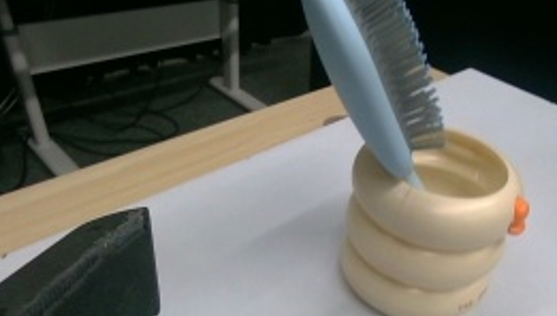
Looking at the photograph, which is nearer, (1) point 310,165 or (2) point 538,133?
(1) point 310,165

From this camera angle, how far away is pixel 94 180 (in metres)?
0.43

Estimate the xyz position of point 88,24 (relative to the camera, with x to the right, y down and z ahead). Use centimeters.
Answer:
(-57.4, -40.5, 154.7)

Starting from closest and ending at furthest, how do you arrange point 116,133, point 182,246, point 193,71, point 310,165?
point 182,246
point 310,165
point 116,133
point 193,71

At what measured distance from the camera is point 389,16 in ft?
0.65

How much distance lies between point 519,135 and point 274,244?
0.33 metres

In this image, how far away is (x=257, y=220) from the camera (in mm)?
363

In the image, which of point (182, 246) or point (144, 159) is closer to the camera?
point (182, 246)

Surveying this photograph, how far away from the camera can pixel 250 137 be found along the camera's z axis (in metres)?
0.51

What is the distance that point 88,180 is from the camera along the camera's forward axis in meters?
0.43

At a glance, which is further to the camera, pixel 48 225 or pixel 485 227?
pixel 48 225

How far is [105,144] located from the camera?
1.64 metres

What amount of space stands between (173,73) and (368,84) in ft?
6.59

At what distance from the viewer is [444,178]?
30.4cm

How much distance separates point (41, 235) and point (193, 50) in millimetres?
1907

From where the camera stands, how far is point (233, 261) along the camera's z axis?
327 millimetres

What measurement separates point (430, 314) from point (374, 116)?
141 mm

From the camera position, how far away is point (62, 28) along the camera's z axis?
4.946 feet

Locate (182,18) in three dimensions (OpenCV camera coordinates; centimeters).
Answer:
(-32.6, -48.4, 172.0)

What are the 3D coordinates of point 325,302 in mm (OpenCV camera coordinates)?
(31, 95, 298)

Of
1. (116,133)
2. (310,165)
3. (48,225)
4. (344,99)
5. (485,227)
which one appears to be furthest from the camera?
(116,133)

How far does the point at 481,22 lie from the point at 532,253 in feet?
2.69

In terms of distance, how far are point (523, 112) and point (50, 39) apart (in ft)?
4.57
